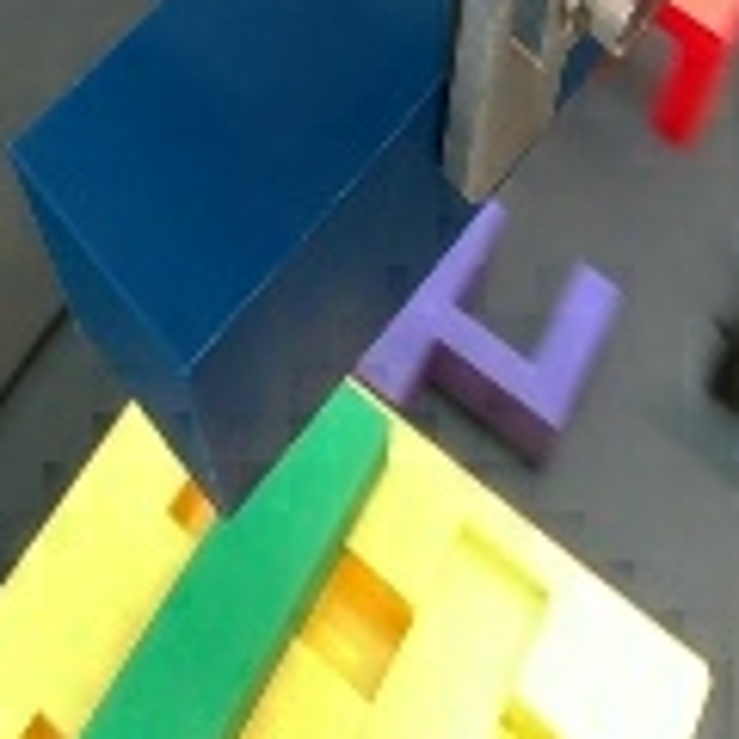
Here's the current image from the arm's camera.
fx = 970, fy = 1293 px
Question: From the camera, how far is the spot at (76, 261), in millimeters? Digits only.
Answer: 143

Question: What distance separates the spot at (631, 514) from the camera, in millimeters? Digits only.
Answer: 453

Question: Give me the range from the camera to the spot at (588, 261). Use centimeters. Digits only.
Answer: 50.4

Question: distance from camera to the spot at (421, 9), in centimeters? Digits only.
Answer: 15.2

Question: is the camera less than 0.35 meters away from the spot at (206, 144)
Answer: yes

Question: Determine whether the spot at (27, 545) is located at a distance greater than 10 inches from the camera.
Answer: yes

